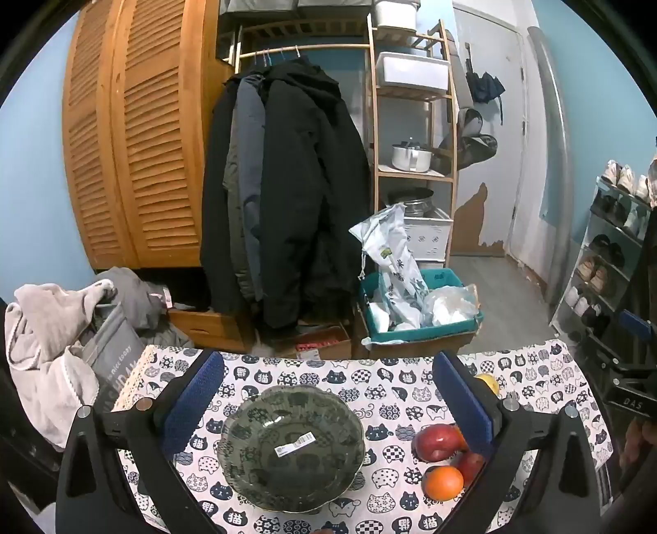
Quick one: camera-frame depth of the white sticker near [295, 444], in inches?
14.9in
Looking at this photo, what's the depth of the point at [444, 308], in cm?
68.8cm
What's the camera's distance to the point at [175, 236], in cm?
72.6cm
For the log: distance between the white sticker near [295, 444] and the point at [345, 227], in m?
0.537m
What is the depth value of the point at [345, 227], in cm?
67.6cm
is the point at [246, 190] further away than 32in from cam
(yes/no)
No
